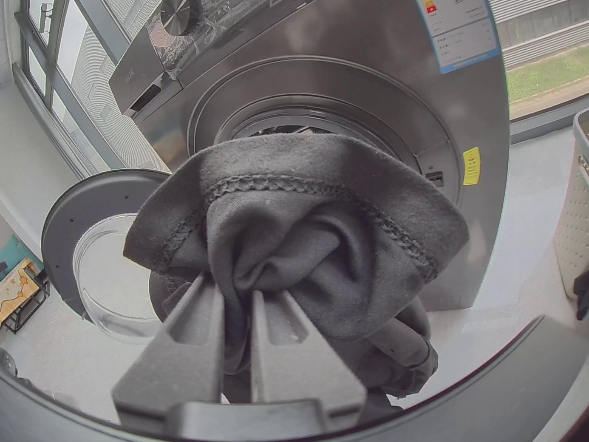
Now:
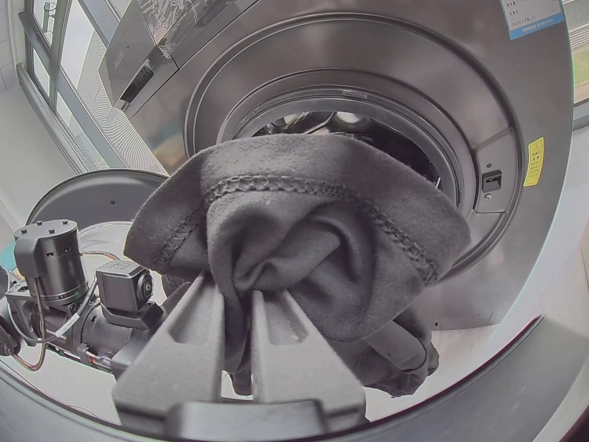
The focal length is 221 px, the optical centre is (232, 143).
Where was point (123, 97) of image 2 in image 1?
[133, 107]
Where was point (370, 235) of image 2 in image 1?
on the gripper
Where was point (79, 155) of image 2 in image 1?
[75, 151]
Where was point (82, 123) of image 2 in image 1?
[78, 121]
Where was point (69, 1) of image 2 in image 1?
[66, 2]
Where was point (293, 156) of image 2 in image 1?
moved
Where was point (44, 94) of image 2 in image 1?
[39, 92]
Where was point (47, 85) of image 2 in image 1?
[43, 84]
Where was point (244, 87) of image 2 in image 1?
[235, 105]
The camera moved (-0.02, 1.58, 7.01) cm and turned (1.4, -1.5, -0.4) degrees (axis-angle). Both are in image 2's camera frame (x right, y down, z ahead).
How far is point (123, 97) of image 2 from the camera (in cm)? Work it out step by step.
In image 1: (133, 107)
Lens distortion: too large to triangulate
Depth by eye: about 36.0 cm
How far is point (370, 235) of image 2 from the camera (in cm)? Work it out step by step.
In image 1: it moves with the camera, so can't triangulate
Depth by eye: about 6.4 cm
